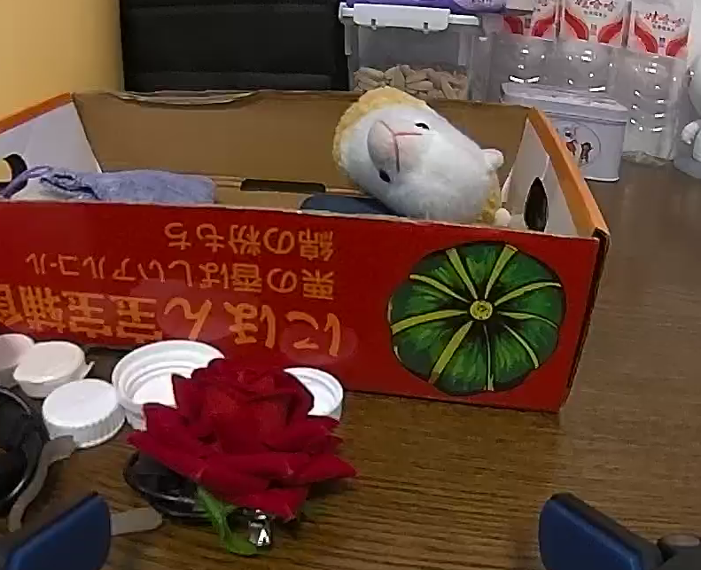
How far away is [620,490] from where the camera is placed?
198 mm

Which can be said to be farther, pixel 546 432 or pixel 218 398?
pixel 546 432

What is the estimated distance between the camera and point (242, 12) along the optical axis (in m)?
0.53

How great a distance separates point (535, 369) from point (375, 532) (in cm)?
8.3

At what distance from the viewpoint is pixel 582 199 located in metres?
0.23

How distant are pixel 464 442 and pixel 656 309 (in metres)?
0.16

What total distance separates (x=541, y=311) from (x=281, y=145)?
268mm

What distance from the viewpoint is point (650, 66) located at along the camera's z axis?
1.762 feet

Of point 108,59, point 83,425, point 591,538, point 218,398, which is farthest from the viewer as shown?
point 108,59

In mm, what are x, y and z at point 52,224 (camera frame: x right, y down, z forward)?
(-109, -24, 225)

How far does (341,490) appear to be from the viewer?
197mm

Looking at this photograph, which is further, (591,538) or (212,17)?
(212,17)

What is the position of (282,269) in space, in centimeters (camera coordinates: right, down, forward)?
(-2.3, -0.5, 22.1)

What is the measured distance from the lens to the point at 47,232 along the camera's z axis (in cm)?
22.8

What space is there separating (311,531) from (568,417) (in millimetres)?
108

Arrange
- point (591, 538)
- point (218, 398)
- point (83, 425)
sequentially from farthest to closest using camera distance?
point (83, 425)
point (218, 398)
point (591, 538)

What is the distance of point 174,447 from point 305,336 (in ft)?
0.24

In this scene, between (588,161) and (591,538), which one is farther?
(588,161)

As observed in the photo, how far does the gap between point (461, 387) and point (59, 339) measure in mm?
161

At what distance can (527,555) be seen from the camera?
0.17 m

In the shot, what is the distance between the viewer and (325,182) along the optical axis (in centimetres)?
44.3

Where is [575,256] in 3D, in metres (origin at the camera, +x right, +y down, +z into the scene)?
(0.072, -0.010, 0.202)

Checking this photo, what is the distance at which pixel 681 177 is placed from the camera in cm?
55.0
